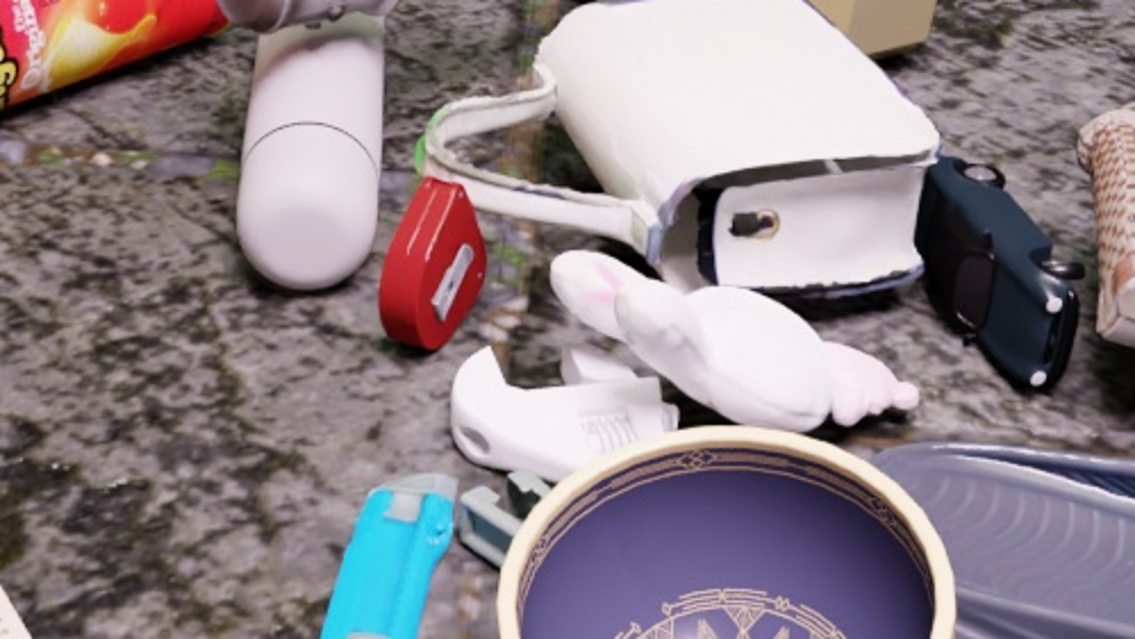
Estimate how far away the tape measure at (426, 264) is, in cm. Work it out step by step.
Opposite edges: (462, 185), (398, 343)
Physical span parallel to the image plane ≈ 5.9 cm
Span in the image = sqrt((462 - 398)^2 + (343 - 185)^2) = 170 px
Focal length ≈ 2090 px
Distance from the camera = focal length * physical span / span in the image = 2090 * 5.9 / 170 = 72.5 cm
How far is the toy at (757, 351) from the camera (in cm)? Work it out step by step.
Opposite edges: (563, 252), (858, 420)
Physical span parallel to the image plane ≈ 11.0 cm
Span in the image = sqrt((858 - 563)^2 + (420 - 252)^2) = 339 px
Distance from the camera = focal length * physical span / span in the image = 2090 * 11.0 / 339 = 67.8 cm
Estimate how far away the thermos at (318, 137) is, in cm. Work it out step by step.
Opposite edges: (325, 22), (310, 291)
Physical span parallel to the image plane ≈ 10.7 cm
Span in the image = sqrt((325 - 310)^2 + (291 - 22)^2) = 269 px
Distance from the camera = focal length * physical span / span in the image = 2090 * 10.7 / 269 = 83.1 cm
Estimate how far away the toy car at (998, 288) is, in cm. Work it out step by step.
Opposite edges: (923, 184), (1069, 360)
Physical span parallel to the image plane ≈ 8.1 cm
Span in the image = sqrt((1069 - 923)^2 + (360 - 184)^2) = 229 px
Distance from the camera = focal length * physical span / span in the image = 2090 * 8.1 / 229 = 73.9 cm
